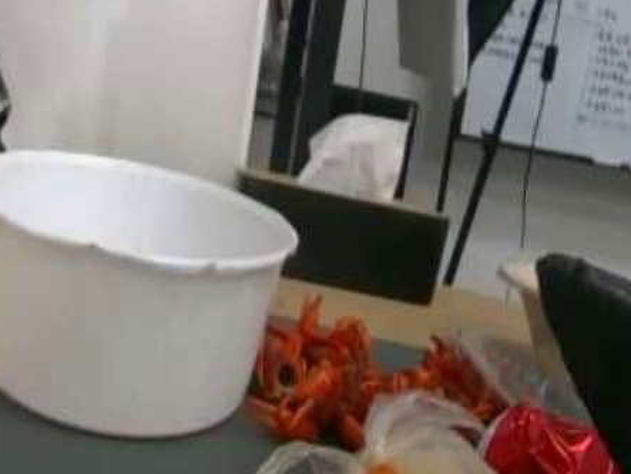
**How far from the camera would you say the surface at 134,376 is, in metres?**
Somewhere near 0.366 m.

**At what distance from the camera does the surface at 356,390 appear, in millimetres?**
The camera is 445 mm from the surface at 356,390.

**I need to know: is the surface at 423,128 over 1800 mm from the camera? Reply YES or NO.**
YES

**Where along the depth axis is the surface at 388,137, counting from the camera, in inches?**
Depth: 31.0 in.

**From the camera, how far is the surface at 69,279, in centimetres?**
Depth: 34.2 cm.

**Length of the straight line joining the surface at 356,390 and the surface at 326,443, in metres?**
Around 0.031 m, point to point.

